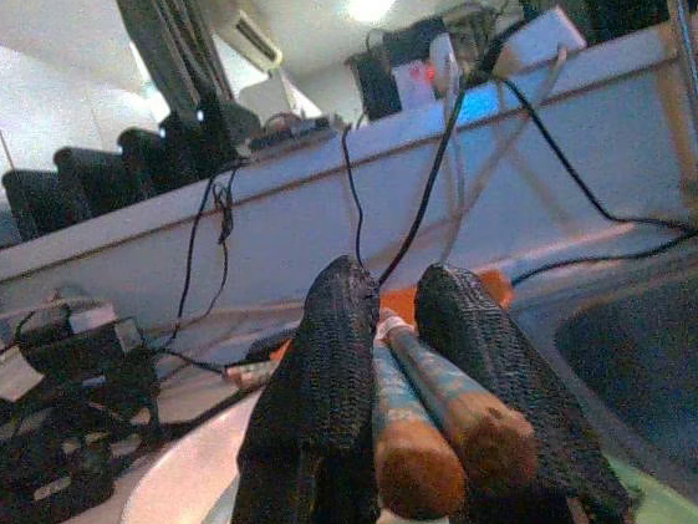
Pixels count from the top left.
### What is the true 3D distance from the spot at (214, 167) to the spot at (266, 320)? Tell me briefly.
Looks like 20.1 cm.

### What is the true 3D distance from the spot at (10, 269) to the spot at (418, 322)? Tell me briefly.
Looks like 68.3 cm.

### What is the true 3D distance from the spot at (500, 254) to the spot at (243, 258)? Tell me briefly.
Looks like 29.6 cm.

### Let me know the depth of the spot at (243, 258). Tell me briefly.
Close to 59.2 cm.

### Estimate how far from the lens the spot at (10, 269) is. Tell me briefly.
Depth: 62.0 cm.

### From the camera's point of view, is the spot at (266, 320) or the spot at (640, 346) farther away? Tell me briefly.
The spot at (266, 320) is the farther one.

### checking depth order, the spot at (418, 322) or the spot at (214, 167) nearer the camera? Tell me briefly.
The spot at (418, 322), I think.

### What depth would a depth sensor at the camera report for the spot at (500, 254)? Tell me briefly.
The depth is 56.3 cm.

